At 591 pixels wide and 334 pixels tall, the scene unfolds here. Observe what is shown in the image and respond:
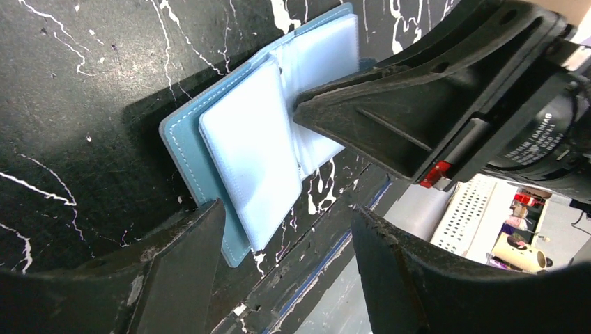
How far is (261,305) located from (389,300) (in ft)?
0.625

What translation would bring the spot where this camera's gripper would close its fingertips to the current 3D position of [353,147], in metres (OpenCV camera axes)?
(0.040, -0.031, 0.030)

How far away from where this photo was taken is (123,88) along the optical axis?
0.115 meters

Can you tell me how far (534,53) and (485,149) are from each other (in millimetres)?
49

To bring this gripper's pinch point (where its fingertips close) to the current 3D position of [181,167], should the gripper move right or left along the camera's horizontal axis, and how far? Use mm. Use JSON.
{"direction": "left", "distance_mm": 43}

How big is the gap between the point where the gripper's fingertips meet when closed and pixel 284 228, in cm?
9.3

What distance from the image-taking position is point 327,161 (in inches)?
10.05

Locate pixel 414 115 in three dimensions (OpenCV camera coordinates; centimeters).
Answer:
(6.9, -3.0, 16.7)

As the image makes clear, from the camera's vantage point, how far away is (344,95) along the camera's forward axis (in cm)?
16.6

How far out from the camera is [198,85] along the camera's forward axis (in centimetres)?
13.9

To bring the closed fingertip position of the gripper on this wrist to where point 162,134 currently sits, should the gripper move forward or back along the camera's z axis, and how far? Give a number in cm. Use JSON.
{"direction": "back", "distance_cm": 3.0}

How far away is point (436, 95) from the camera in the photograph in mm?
159

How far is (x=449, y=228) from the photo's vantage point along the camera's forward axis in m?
0.751

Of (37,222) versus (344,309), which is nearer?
(37,222)

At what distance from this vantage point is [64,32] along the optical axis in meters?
0.096

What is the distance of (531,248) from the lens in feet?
8.302

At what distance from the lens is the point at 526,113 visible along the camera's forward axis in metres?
0.142

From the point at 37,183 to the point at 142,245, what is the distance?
52mm

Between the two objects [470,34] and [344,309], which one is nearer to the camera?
[470,34]

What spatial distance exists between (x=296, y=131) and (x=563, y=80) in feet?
0.433

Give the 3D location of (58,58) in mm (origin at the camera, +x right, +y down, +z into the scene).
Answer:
(-76, -37, 97)

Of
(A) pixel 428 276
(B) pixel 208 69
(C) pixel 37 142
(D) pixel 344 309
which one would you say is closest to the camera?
(A) pixel 428 276

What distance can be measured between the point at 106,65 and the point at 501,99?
179 mm

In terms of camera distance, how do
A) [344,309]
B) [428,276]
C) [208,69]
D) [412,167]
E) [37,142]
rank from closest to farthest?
[428,276] → [37,142] → [208,69] → [412,167] → [344,309]

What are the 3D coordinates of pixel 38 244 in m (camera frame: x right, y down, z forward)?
(-0.094, 0.028, 0.111)

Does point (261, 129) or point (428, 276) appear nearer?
point (428, 276)

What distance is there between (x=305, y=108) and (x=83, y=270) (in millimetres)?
133
